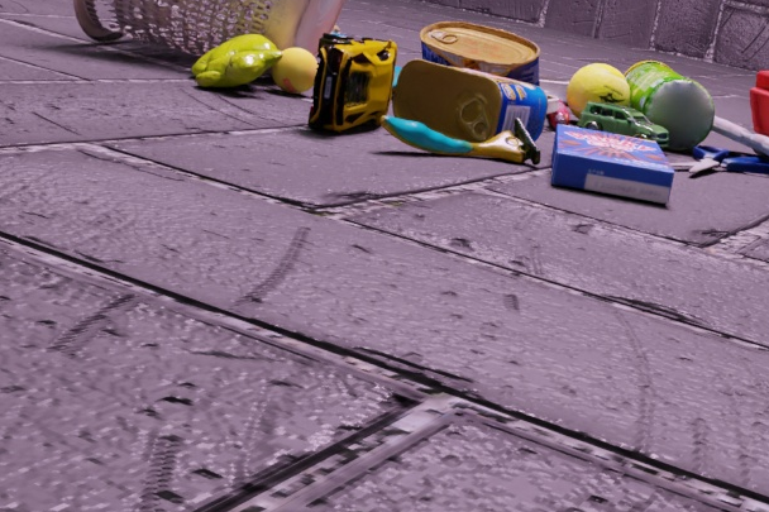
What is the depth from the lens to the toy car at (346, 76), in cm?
90.4
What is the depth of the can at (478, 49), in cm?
128.2
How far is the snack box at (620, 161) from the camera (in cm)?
88.7
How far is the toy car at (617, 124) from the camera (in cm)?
109.7
